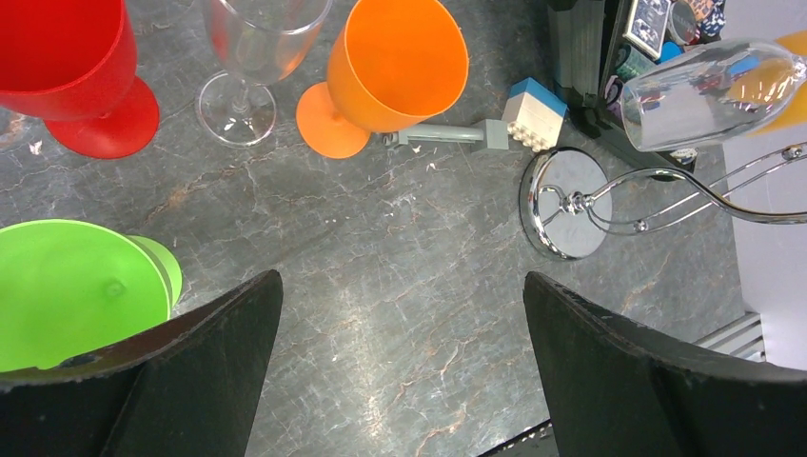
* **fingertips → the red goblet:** 0.168 m
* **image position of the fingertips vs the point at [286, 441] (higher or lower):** higher
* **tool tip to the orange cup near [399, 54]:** 0.213 m
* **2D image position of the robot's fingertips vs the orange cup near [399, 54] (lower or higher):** lower
